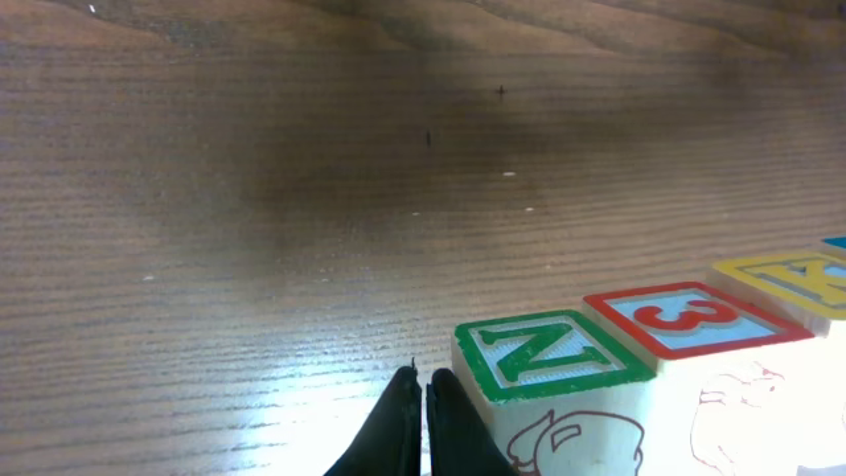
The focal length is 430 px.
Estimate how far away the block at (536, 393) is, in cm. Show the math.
Real size ≈ 3.0 cm
Edges: (468, 393), (648, 393)
Size in the image = 648 − 468 = 180 px
Depth = focal length × real size ÷ size in the image = 430 × 3.0 ÷ 180 = 7.2 cm
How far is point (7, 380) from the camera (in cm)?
14.3
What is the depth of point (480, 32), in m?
0.18
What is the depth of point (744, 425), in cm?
7.9
